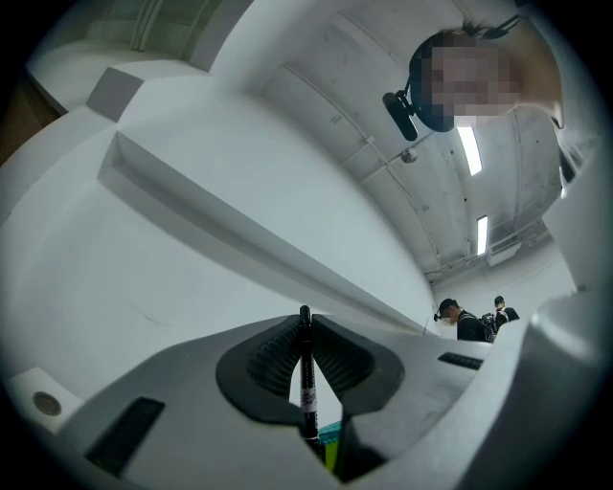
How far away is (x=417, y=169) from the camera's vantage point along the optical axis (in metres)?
1.73

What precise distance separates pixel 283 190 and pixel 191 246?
49.7 cm

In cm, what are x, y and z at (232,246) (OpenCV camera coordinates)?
(-31.6, 0.8, 58.6)

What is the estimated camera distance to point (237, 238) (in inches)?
24.09

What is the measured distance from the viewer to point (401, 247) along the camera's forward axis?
2148 mm

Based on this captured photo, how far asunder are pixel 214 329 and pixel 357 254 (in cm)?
89.2

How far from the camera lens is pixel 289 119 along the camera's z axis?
1.35 metres

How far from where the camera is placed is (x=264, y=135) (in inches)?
33.13

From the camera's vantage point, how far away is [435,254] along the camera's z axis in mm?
2651

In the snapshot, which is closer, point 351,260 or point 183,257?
point 183,257

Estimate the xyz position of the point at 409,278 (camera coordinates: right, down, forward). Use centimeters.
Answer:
(146.1, 48.5, 175.3)

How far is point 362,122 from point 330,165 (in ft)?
2.78

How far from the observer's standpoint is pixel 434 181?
176.9cm

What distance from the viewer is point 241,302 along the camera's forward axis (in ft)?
1.70

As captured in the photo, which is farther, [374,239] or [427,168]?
[427,168]

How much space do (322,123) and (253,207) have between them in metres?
1.62

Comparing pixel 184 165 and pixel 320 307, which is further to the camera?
pixel 320 307
